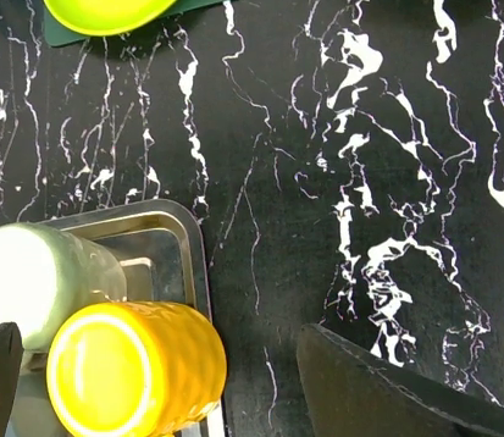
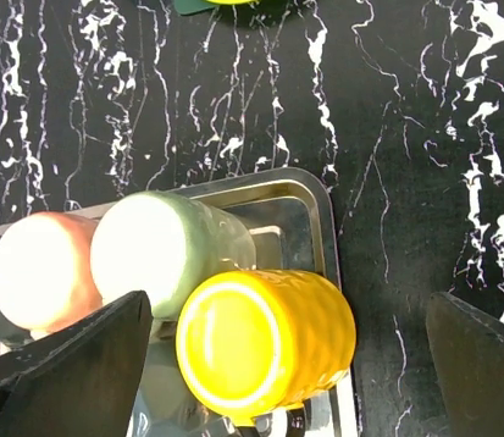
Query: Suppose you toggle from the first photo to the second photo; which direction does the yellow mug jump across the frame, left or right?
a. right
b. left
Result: a. right
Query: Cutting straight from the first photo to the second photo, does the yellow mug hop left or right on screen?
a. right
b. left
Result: a. right
